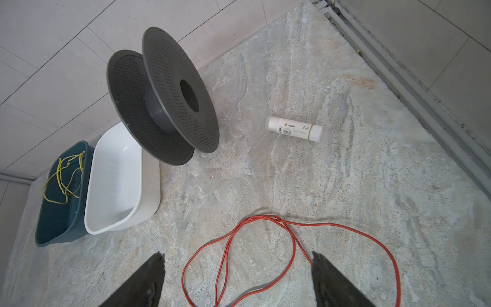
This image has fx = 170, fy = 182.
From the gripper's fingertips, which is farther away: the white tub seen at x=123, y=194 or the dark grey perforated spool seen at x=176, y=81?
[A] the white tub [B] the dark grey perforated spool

[A]

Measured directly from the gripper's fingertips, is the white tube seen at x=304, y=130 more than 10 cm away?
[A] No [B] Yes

[B]

